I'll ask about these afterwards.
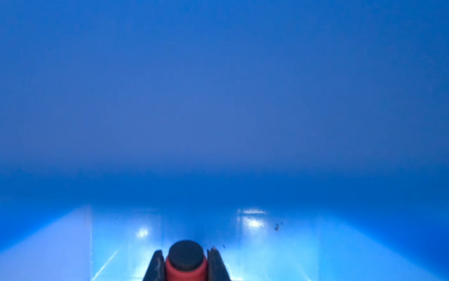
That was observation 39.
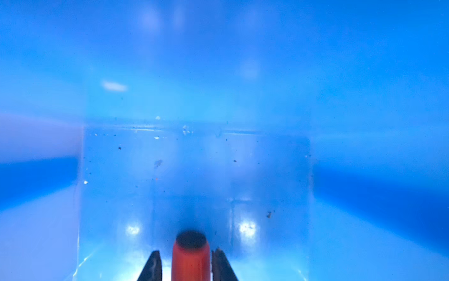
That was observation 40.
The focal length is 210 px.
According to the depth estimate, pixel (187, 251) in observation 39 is 3.2 inches from the camera.
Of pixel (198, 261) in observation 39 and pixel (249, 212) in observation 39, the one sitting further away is pixel (249, 212) in observation 39.
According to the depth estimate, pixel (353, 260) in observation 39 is 4.0 inches from the camera.
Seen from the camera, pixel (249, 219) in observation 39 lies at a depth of 4.7 inches.
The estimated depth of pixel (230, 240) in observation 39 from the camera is 4.7 inches.
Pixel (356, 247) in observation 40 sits 3.7 inches from the camera.
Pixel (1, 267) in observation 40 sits 2.3 inches from the camera.
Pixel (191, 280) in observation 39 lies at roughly 2.8 inches from the camera.
